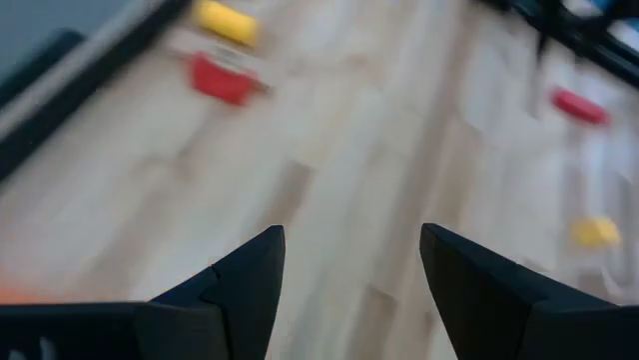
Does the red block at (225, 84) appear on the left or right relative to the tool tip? left
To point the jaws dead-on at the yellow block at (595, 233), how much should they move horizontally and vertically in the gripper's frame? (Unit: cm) 32.7 centimeters to the right / 13.8 centimeters down
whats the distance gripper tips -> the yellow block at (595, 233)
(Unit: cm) ~43.8 centimeters
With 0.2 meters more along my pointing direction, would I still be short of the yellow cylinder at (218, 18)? yes
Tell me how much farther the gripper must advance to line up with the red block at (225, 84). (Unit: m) ~0.263 meters
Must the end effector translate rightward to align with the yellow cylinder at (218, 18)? no
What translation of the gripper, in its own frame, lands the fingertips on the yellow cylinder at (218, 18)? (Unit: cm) 12.9 centimeters to the left / 10.6 centimeters up / 30.8 centimeters forward
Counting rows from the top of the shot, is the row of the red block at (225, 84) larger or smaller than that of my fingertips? smaller
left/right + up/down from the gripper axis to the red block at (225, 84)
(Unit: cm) 11.5 centimeters to the left / 3.7 centimeters up
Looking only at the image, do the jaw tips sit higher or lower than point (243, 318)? higher
